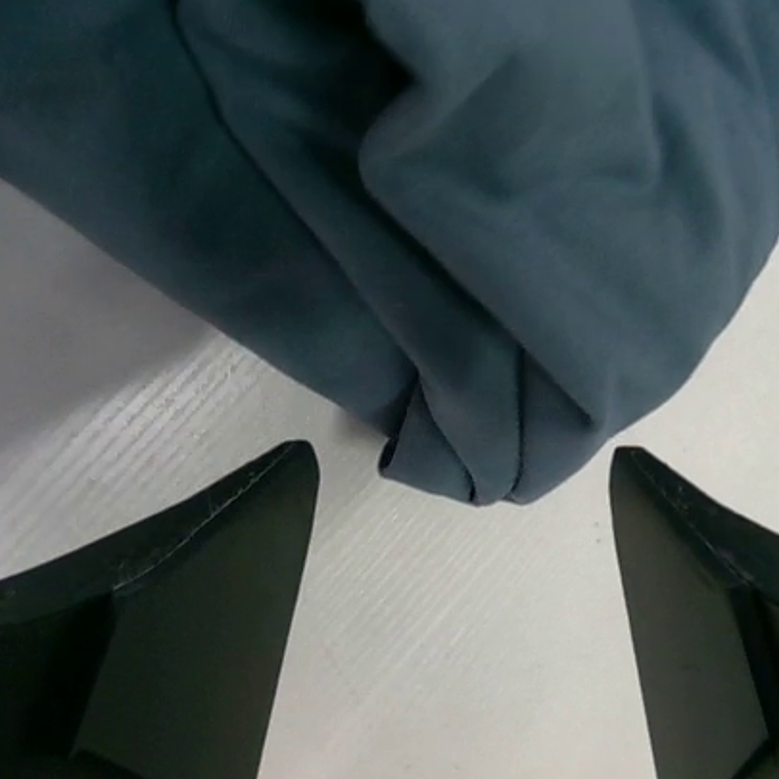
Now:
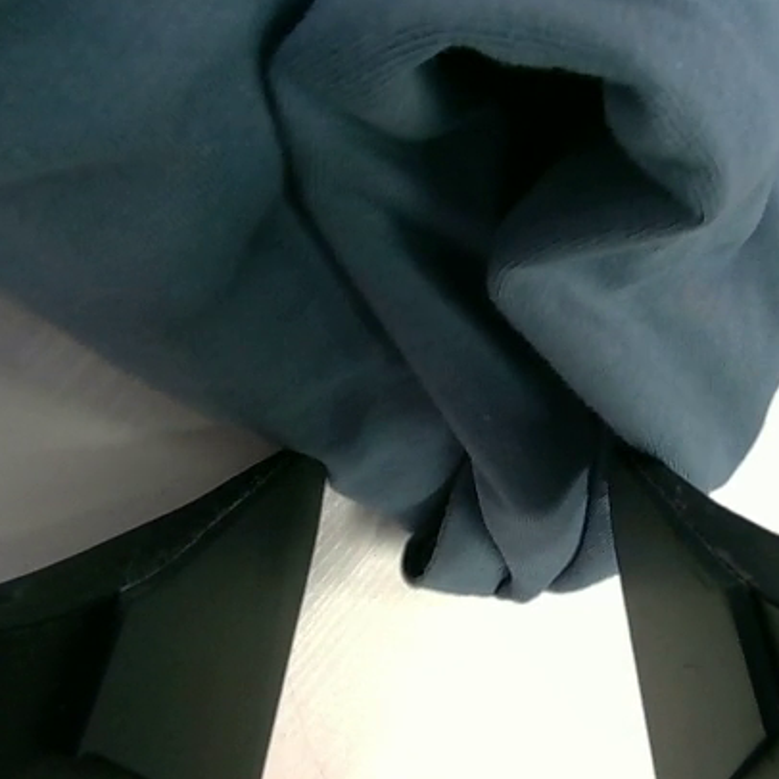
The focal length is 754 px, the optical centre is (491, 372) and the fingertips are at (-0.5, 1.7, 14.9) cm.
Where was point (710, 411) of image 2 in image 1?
[637, 327]
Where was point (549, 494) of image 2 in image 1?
[477, 388]
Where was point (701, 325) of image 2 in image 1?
[609, 241]
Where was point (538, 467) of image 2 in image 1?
[458, 361]
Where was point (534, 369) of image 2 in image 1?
[428, 261]
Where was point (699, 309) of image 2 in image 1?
[605, 227]
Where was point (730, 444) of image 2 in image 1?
[666, 360]
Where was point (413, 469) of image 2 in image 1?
[372, 371]
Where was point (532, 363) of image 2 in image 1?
[423, 254]
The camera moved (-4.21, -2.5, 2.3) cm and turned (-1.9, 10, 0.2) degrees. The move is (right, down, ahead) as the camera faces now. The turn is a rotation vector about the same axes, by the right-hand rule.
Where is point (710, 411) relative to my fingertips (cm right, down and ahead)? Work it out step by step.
Match in image 1: (637, 327)
Lens distortion: small
With the camera's turn undone = (637, 327) rotated by (1.9, -10, -0.2) degrees = (504, 303)
Disparity in x = 504 − 710 = -206 px
Pixels from centre = 504 − 491 = 13 px
Depth = (focal length × move right − pixels from centre × move ahead) / disparity = (754 × (-4.21) − 13 × 2.3) / (-206) = (-3174.34 − 29.9) / (-206) = -3204.24 / (-206) = 15.6 cm
Right of the camera = (x − centre x) × depth / focal length = (710 − 491) × 15.6 / 754 = 4.5 cm
Down from the camera = (y − centre y) × depth / focal length = (411 − 372) × 15.6 / 754 = 0.8 cm
Offset = (right, down, depth) − fingertips = (4.5, 0.8, 15.6) − (-0.5, 1.7, 14.9) = (5.0, -0.9, 0.7) cm
If I closed now, would that point be between the fingertips? no
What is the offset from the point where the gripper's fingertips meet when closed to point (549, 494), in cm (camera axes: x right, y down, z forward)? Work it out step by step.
Match in image 1: (477, 388)
Lens distortion: small
With the camera's turn undone = (477, 388) rotated by (1.9, -10, -0.2) degrees = (344, 363)
Disparity in x = 344 − 549 = -205 px
Pixels from centre = 344 − 491 = -147 px
Depth = (focal length × move right − pixels from centre × move ahead) / disparity = (754 × (-4.21) − (-147) × 2.3) / (-205) = (-3174.34 − (-338.1)) / (-205) = -2836.24 / (-205) = 13.8 cm
Right of the camera = (x − centre x) × depth / focal length = (549 − 491) × 13.8 / 754 = 1.1 cm
Down from the camera = (y − centre y) × depth / focal length = (494 − 372) × 13.8 / 754 = 2.2 cm
Offset = (right, down, depth) − fingertips = (1.1, 2.2, 13.8) − (-0.5, 1.7, 14.9) = (1.6, 0.5, -1.1) cm
If I closed now, would that point be between the fingertips? yes
